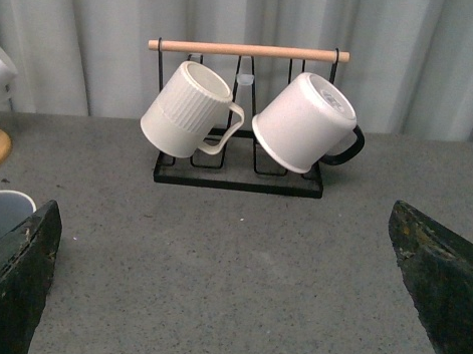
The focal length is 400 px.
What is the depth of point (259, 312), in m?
0.382
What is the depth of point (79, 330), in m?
0.366
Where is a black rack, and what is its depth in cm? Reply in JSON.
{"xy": [249, 170], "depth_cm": 56.7}
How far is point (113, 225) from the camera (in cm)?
48.1
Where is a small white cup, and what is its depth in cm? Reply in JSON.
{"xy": [196, 96], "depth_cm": 45.5}
